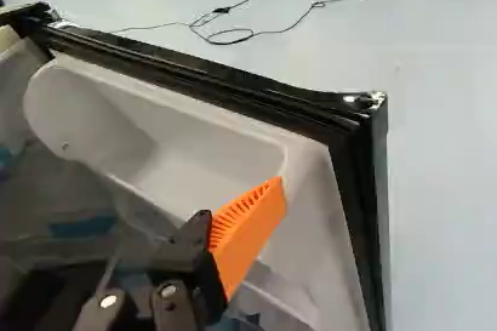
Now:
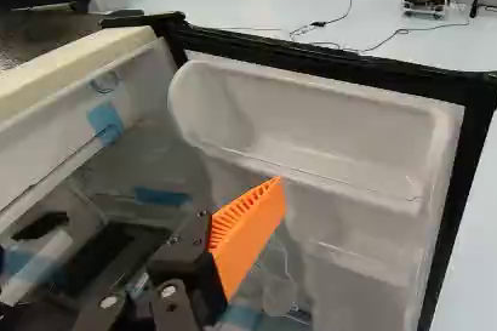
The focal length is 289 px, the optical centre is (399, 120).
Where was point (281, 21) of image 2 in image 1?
[176, 13]
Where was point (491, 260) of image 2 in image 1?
[448, 200]
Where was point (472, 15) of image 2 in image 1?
out of view
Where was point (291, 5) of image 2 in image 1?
out of view
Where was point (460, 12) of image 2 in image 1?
out of view
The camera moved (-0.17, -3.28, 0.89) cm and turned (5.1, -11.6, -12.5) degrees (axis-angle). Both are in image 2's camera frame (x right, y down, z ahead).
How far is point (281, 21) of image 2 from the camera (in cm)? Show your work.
In image 1: (176, 13)
Lens distortion: small
Without the rotation = (176, 13) rotated by (-5.1, 11.6, 12.5) degrees = (283, 18)
Parallax in y = 18 − 21 = -3 px, too small to triangulate
Estimated depth ≈ 297.1 cm
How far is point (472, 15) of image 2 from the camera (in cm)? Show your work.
In image 1: out of view, so can't triangulate
Estimated depth ≈ 339.1 cm
